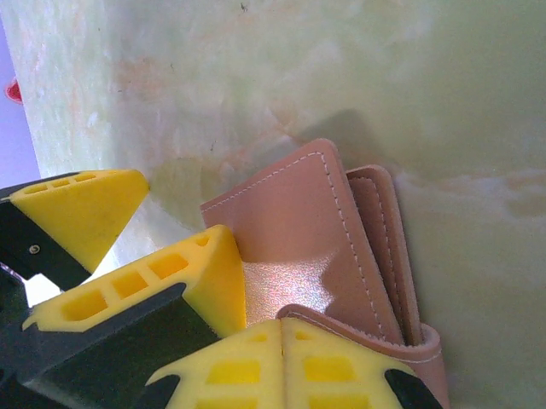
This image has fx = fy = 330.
Judging by depth only, is the point at [494, 59] nearer to the viewer than the point at [170, 309]? Answer: Yep.
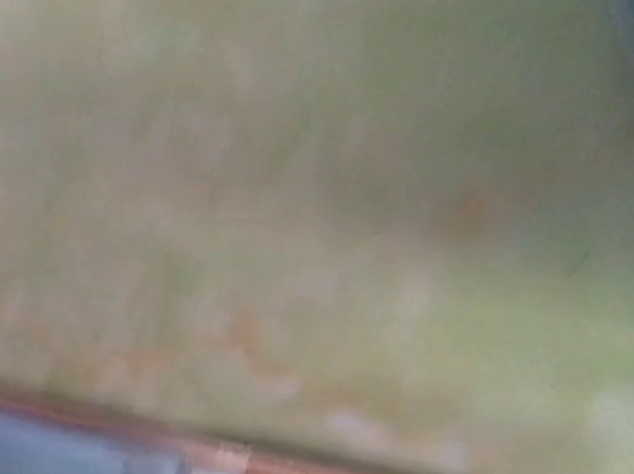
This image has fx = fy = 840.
Judging by depth only, is the point at [596, 328] nearer to the viewer than the point at [231, 26]? Answer: Yep.
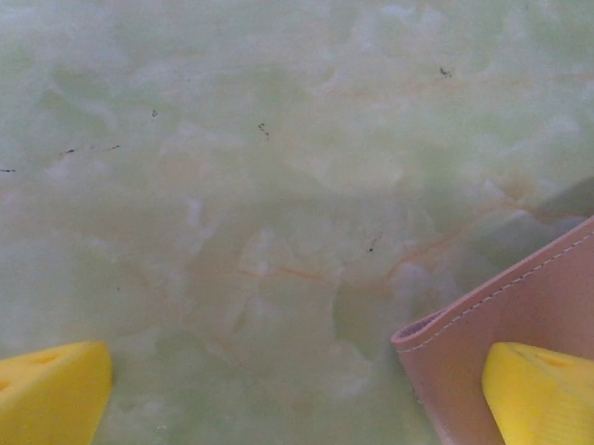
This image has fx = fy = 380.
Judging by depth only, is the point at [19, 359] nearer to the viewer than the point at [382, 99]? Answer: Yep.
